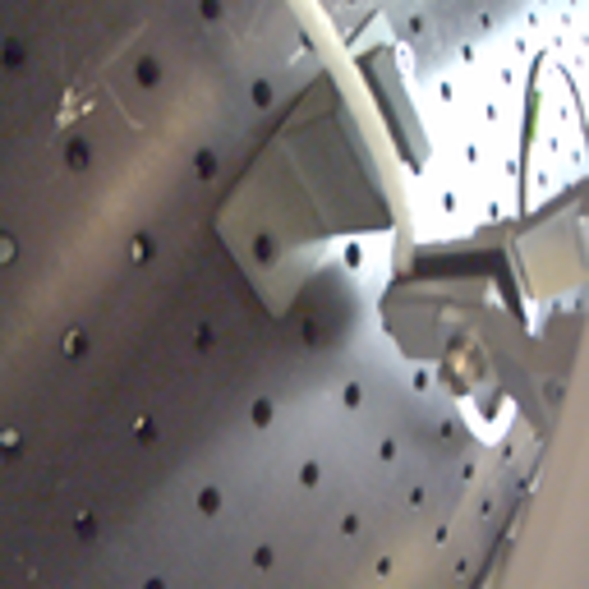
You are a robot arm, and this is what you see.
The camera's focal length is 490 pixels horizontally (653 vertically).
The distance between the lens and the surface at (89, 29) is 10.5cm.
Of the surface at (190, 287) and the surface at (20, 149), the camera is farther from the surface at (190, 287).
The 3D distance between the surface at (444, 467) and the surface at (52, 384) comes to 14.9cm.
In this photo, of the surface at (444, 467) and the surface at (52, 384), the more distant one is the surface at (444, 467).
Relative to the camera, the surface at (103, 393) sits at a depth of 11.1cm.
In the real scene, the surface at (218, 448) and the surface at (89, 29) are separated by 9.0cm, point to point.
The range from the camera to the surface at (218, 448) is 13.0cm.
